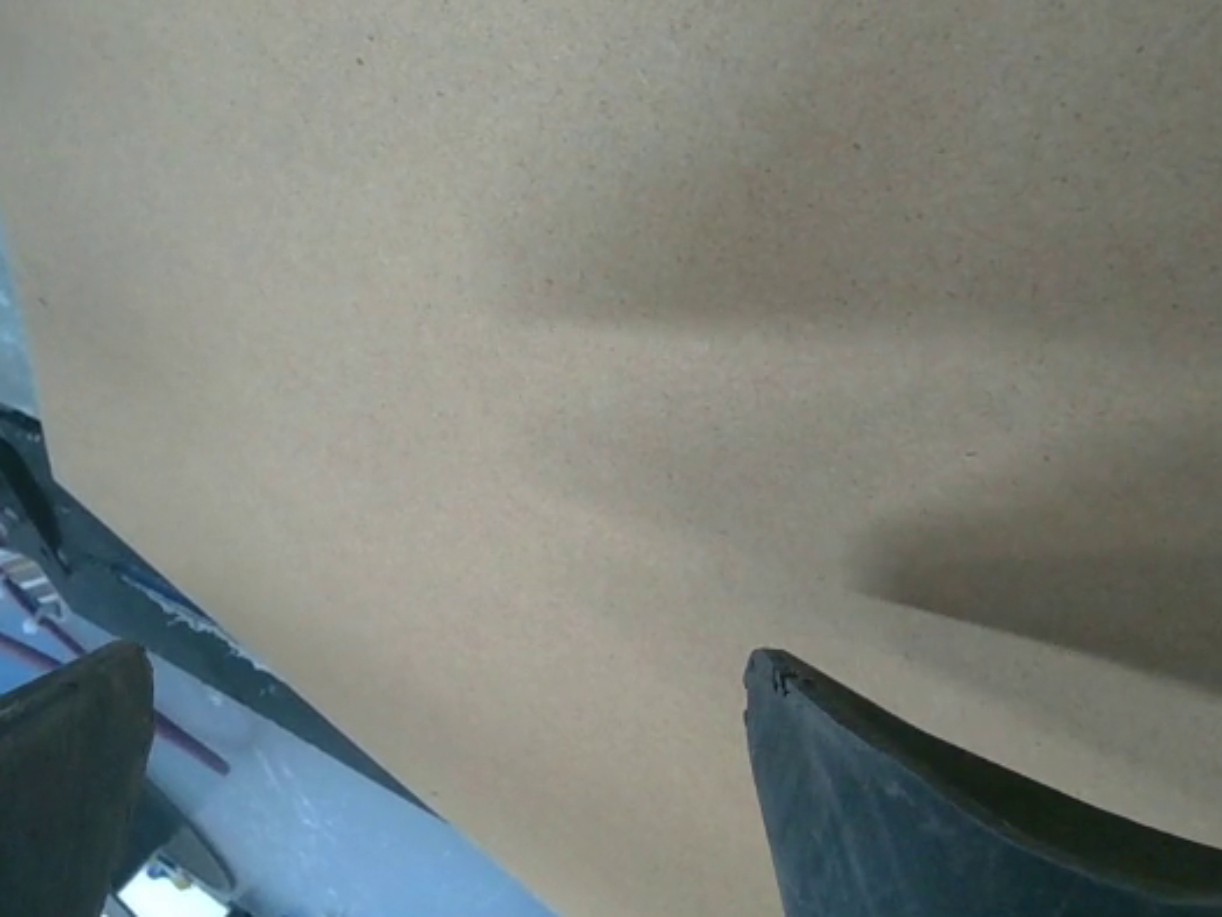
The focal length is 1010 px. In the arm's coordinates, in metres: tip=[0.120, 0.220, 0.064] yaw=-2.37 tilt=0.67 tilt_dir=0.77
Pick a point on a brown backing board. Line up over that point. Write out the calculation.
Brown backing board: at (641, 329)
Spot straight below the gripper: (631, 470)
Gap right in the image ≈ -0.003 m
Gap up in the image ≈ 0.029 m
Image right, in the arm's axes = (cos(yaw), sin(yaw)) = (cos(-2.37), sin(-2.37)) = (-0.717, -0.697)
Image up, in the arm's axes = (-sin(yaw), cos(yaw)) = (0.697, -0.717)
Move = gap right × image right + gap up × image up = -0.003 × (-0.717, -0.697) + 0.029 × (0.697, -0.717) = (0.022, -0.019) m
Goal = tip + move = (0.120, 0.220) + (0.022, -0.019) = (0.142, 0.201) m
Length of the move = √(0.022² + (-0.019)²) = 0.029 m
Already lined up (within 0.02 m)? 0.029 ≥ 0.02, so no
